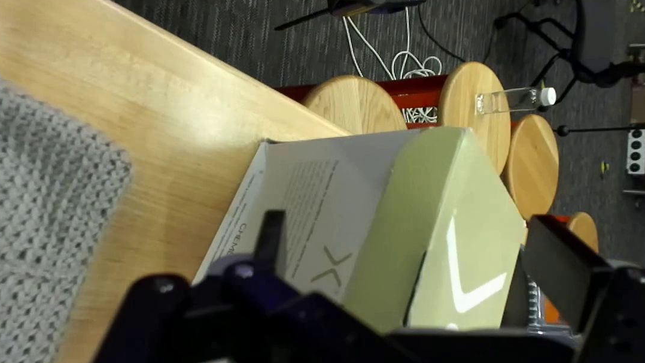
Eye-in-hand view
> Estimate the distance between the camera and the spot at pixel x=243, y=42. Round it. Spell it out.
one hundred thirty-six centimetres
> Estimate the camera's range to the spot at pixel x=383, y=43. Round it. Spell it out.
one hundred eighty centimetres
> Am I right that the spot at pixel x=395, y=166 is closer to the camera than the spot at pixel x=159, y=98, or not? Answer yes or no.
yes
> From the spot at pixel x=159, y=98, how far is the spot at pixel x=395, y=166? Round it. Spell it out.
sixteen centimetres
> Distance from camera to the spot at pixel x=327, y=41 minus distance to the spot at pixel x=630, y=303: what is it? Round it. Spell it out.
one hundred forty-nine centimetres
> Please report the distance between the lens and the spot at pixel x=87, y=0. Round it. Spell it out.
twenty-five centimetres
